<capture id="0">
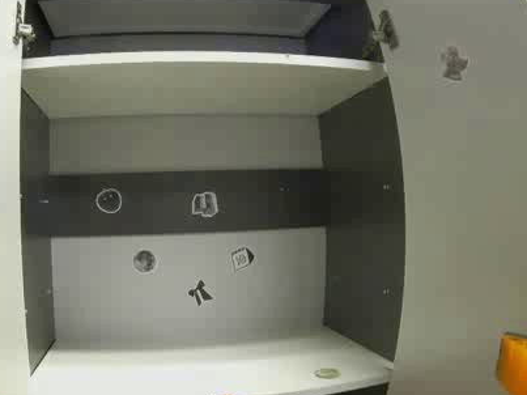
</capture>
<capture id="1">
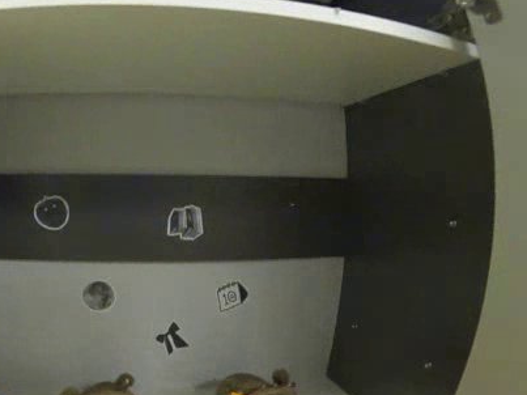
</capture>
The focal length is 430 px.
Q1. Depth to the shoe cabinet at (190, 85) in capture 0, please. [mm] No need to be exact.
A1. 559 millimetres

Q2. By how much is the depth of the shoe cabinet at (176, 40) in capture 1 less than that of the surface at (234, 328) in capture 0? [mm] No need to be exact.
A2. 405 millimetres

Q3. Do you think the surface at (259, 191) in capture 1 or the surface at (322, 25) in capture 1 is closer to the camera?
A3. The surface at (322, 25) in capture 1

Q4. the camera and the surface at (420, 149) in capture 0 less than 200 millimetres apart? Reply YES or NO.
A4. NO

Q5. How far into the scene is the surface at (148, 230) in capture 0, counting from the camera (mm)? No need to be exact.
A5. 686 millimetres

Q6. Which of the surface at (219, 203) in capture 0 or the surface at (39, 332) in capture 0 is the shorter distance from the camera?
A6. The surface at (39, 332) in capture 0

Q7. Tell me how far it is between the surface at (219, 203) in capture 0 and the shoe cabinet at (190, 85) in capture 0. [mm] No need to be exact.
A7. 254 millimetres

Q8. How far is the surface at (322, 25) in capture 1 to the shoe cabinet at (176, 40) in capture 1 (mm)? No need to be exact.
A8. 119 millimetres

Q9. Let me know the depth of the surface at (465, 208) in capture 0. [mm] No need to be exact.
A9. 404 millimetres

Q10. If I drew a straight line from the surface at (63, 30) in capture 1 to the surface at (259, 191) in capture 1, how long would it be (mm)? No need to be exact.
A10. 335 millimetres

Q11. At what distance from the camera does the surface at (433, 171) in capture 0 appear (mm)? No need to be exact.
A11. 458 millimetres

